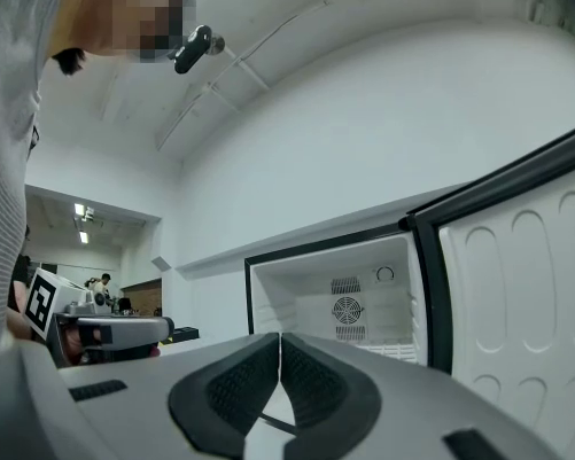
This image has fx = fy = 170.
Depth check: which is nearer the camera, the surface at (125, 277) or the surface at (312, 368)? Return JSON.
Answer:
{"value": "surface at (312, 368)"}
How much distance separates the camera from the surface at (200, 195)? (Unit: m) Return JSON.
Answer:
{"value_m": 1.87}
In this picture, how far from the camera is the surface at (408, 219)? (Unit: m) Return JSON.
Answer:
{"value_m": 0.24}
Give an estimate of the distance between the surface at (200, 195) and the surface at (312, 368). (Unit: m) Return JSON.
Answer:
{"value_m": 2.13}
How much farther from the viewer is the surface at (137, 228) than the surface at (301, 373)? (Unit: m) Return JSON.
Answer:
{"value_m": 3.34}
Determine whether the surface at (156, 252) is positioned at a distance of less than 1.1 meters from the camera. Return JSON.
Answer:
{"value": false}
